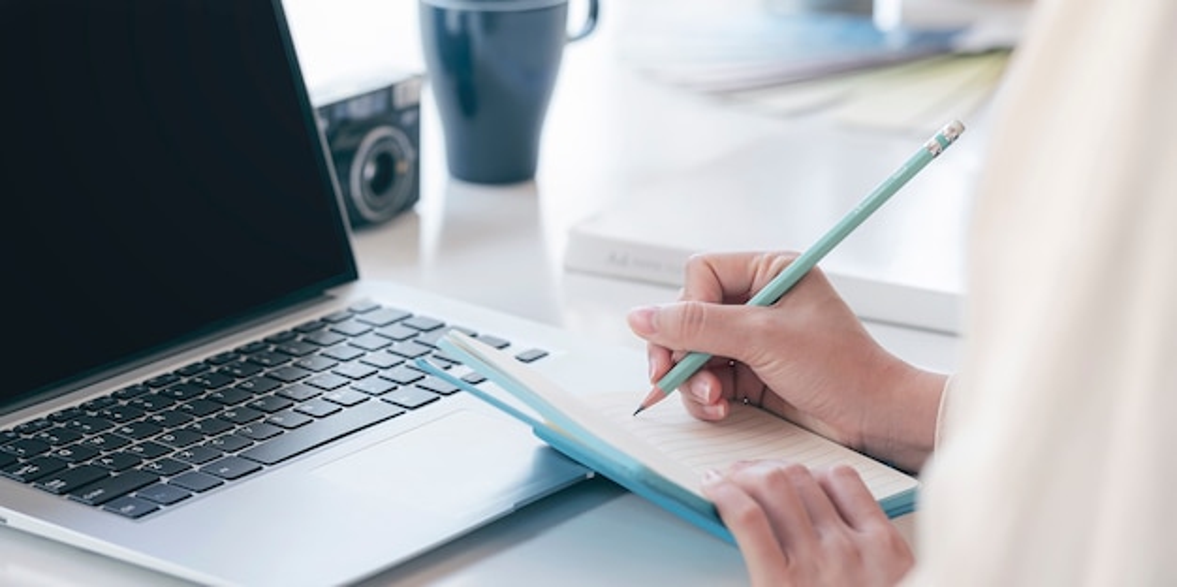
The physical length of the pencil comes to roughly 19 cm.
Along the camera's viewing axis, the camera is 142 cm out.
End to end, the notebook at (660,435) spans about 21 cm.
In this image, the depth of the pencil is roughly 112 cm.
